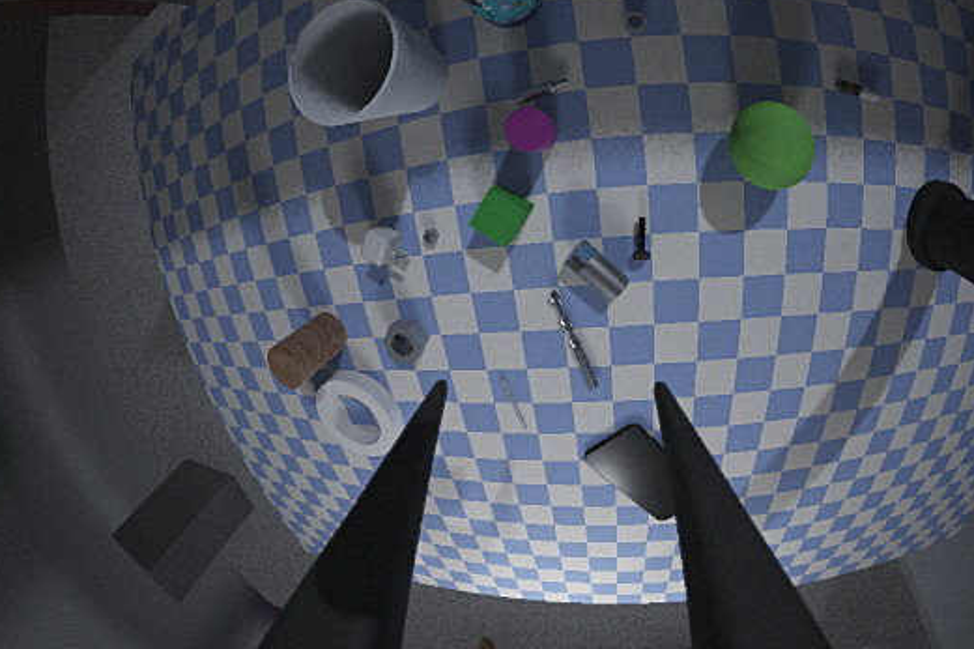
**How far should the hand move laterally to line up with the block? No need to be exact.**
4cm left

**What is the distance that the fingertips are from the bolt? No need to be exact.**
22cm

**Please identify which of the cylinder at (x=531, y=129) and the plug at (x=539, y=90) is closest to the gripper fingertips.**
The cylinder

